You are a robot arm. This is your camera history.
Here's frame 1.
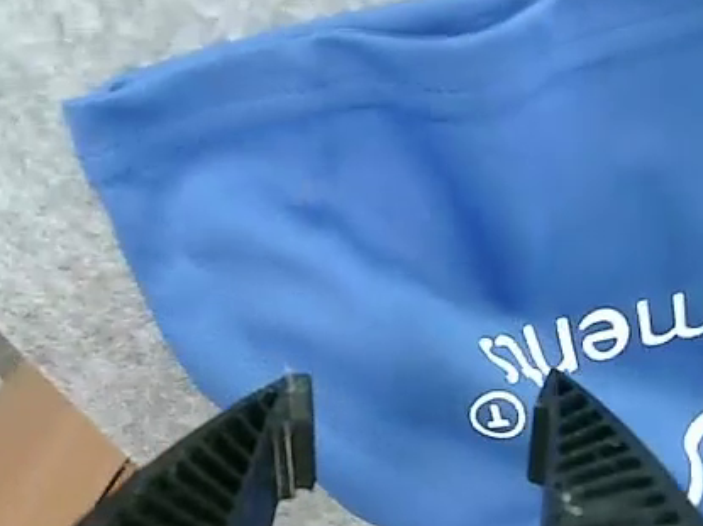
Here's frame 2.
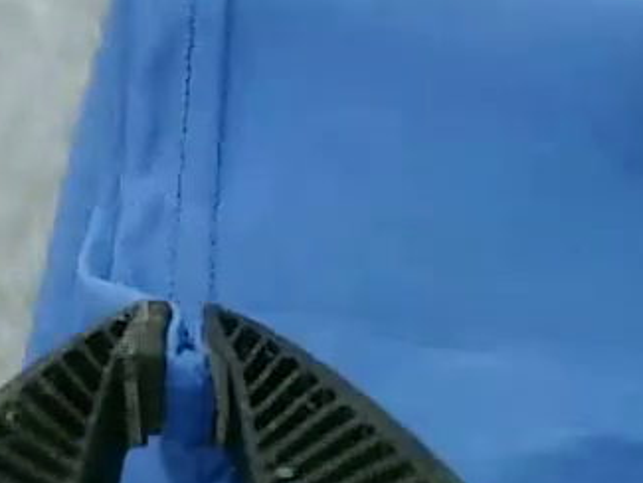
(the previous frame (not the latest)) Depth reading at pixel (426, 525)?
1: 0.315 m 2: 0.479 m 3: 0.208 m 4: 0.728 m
3
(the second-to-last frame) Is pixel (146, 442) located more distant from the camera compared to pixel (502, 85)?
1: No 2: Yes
2
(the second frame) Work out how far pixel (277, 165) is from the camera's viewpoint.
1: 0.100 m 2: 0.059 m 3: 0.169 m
3
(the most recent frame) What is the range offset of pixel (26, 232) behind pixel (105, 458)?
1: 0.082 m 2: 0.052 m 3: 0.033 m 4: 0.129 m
1
